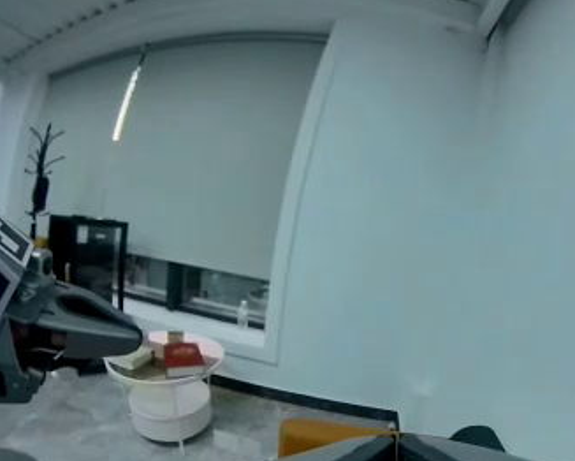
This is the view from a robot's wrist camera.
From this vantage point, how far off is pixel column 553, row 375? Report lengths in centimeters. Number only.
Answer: 33.2
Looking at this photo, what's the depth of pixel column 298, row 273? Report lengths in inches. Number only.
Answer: 60.3
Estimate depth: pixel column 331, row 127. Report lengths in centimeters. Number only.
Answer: 153.3
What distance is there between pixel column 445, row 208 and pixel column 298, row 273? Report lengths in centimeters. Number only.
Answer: 89.1
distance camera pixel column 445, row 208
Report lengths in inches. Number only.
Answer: 49.0
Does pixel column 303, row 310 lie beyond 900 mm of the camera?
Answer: yes
